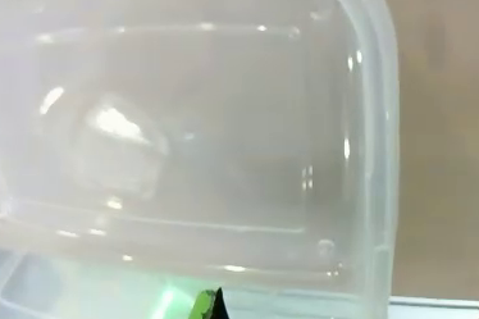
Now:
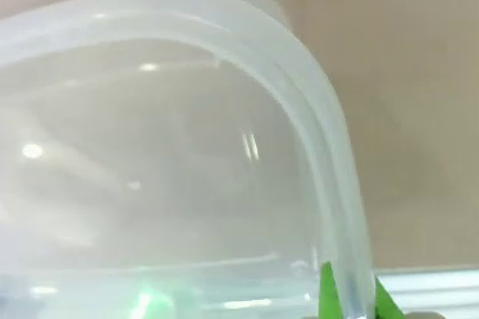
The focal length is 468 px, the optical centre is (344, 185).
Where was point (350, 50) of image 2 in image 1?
[417, 51]
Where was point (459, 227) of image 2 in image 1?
out of view
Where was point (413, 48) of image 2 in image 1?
out of view
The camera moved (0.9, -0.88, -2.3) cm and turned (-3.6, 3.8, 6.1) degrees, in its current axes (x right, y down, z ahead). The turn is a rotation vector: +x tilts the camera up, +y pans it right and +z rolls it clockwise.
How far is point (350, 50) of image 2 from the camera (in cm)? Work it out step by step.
Same point in image 1: (417, 51)
Lens distortion: too large to triangulate
Depth by eye: about 21.6 cm
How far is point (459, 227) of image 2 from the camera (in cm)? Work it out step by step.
Same point in image 1: out of view, so can't triangulate
Depth by eye: about 27.4 cm
